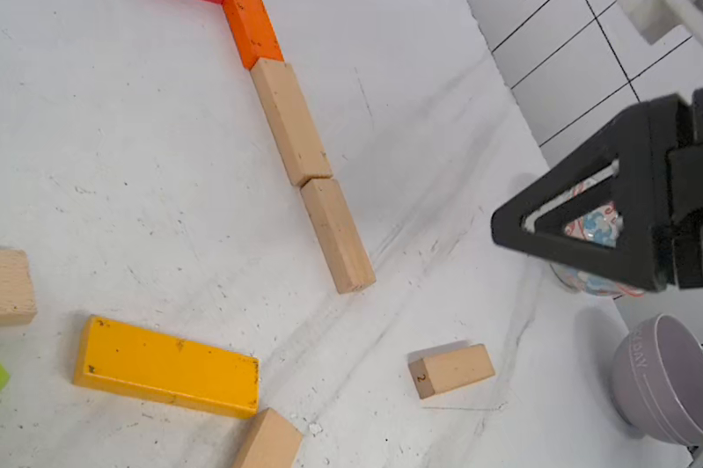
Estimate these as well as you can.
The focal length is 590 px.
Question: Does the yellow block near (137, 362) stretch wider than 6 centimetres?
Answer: no

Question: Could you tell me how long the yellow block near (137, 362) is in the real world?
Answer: 9.0 centimetres

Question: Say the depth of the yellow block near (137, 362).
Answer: 27.8 centimetres

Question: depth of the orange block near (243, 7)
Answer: 42.2 centimetres

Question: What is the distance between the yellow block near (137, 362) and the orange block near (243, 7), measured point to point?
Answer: 27.1 centimetres

